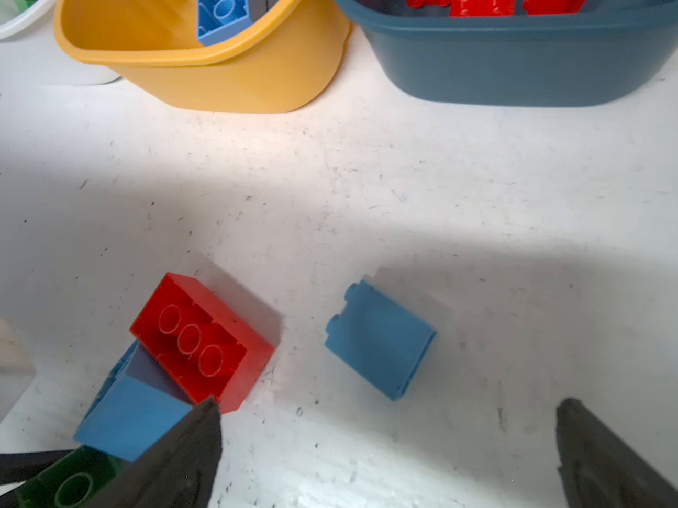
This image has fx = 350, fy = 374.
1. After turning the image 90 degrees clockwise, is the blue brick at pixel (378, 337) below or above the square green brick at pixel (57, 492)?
Below
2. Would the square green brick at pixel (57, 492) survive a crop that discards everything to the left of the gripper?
No
